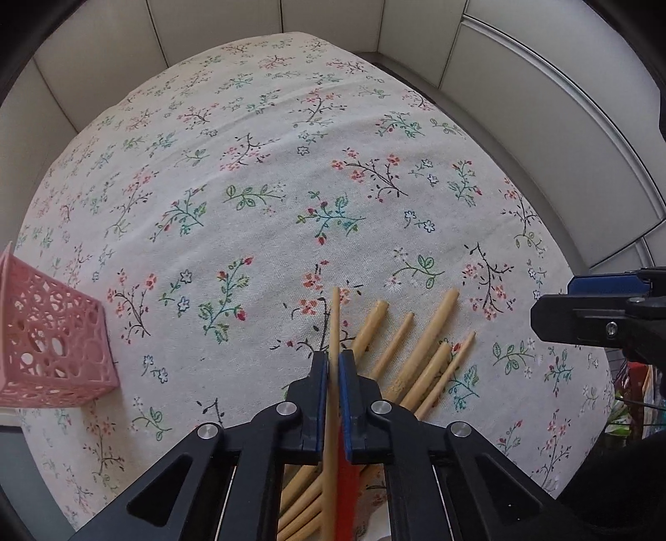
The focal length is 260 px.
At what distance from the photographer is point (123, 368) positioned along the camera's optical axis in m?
0.128

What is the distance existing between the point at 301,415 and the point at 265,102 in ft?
0.932

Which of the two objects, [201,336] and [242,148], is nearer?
[201,336]

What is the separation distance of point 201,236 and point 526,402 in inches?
10.27

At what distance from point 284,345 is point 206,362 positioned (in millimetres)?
50

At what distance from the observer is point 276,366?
5.41 inches

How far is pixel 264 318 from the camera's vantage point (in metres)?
0.145

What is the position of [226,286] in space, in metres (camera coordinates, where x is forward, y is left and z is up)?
(0.149, 0.067, 0.004)

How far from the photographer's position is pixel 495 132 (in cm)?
54.6

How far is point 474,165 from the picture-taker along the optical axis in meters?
0.188

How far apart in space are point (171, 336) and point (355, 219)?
5.61 inches

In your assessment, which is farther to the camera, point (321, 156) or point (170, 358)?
point (321, 156)

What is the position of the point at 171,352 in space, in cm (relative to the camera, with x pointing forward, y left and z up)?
(13.5, 10.2, -3.7)

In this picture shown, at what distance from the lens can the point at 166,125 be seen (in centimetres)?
20.5

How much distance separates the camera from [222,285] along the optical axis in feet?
0.490

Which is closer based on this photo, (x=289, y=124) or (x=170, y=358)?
(x=170, y=358)

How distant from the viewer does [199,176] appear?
0.582 ft

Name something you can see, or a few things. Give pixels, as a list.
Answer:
- pink holder (50, 345)
